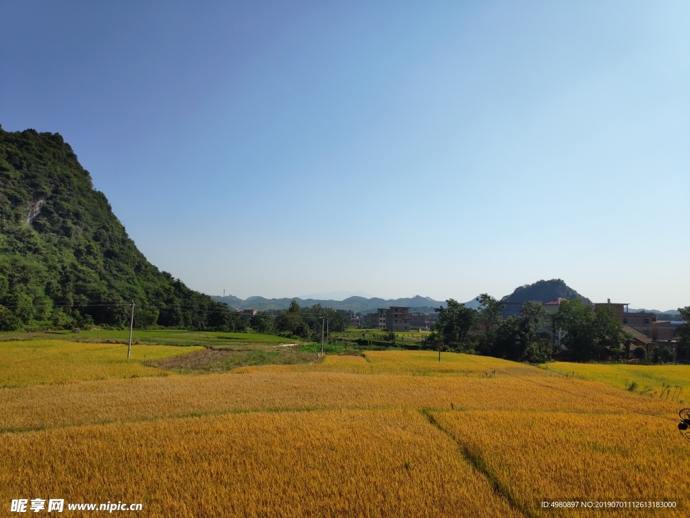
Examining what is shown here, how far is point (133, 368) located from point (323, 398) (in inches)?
626

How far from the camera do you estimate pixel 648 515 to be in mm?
6734

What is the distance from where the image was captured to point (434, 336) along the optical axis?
63219 millimetres

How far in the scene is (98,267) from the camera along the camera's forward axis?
260ft

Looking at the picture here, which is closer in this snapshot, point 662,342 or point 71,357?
point 71,357

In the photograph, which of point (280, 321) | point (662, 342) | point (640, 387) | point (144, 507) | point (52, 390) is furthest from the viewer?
point (280, 321)

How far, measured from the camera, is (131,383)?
1989 cm

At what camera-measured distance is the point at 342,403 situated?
15.9 m

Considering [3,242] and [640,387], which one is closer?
[640,387]

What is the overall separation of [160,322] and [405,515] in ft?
263

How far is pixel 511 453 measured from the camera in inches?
371

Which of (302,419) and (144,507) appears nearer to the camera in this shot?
(144,507)

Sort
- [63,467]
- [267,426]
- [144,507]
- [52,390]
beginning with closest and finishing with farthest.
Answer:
[144,507] < [63,467] < [267,426] < [52,390]

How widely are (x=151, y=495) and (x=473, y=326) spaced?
70282 millimetres

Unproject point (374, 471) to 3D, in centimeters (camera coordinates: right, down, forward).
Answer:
(66, 467, 825)

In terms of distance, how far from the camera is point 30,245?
72.5 m

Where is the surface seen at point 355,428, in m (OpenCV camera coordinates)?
(0.32, 5.22, 11.55)

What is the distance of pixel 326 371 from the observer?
27.0 metres

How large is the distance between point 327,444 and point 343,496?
2.88 m

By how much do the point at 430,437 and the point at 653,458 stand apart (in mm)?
5437

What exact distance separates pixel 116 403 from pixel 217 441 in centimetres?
752

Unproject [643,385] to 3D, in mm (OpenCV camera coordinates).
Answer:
(20134, 8512, 25297)

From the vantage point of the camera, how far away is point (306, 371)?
26562mm
